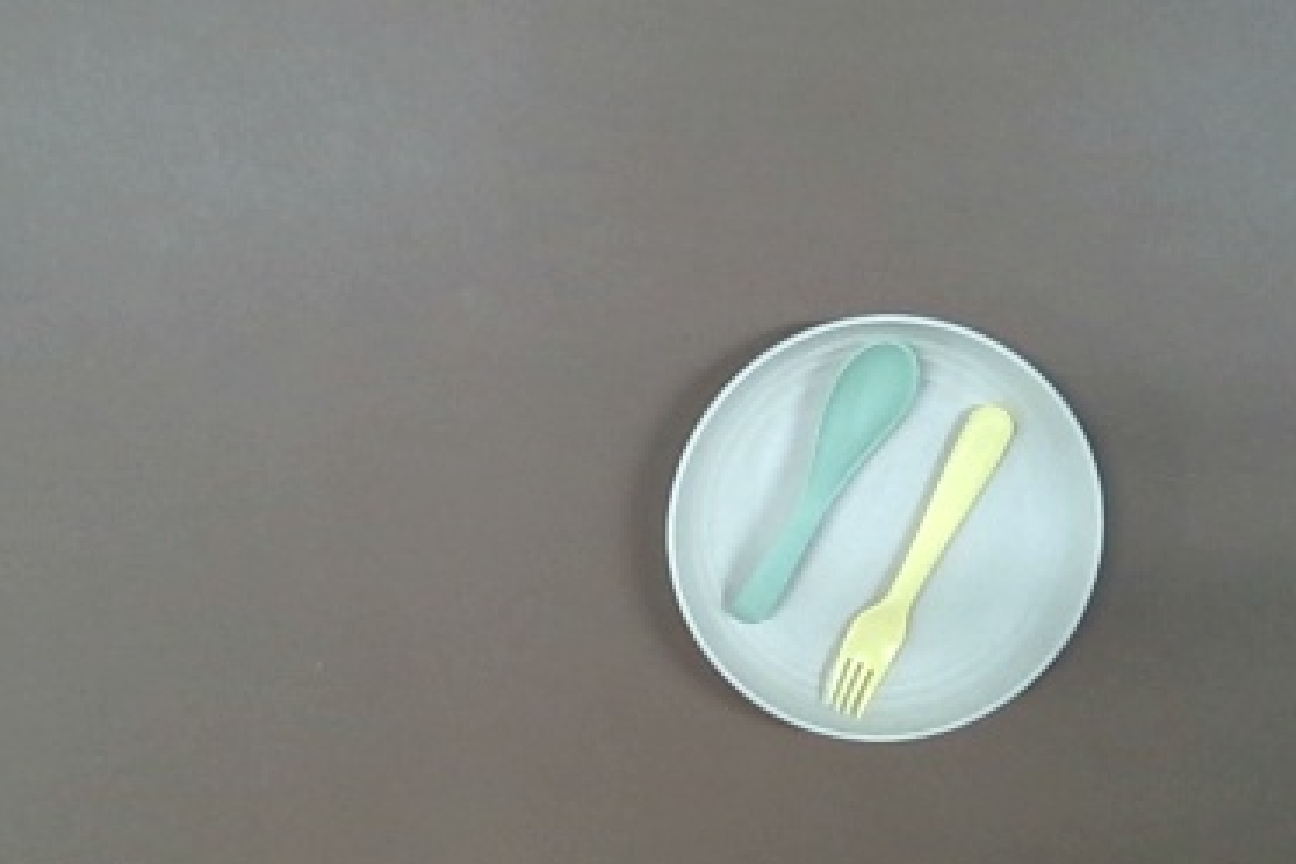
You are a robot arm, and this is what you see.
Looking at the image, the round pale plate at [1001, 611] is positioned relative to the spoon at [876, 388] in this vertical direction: down.
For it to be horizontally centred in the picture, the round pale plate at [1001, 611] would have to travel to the left.
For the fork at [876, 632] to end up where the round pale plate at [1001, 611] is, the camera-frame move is 60 mm right, 9 mm up and 4 mm forward.
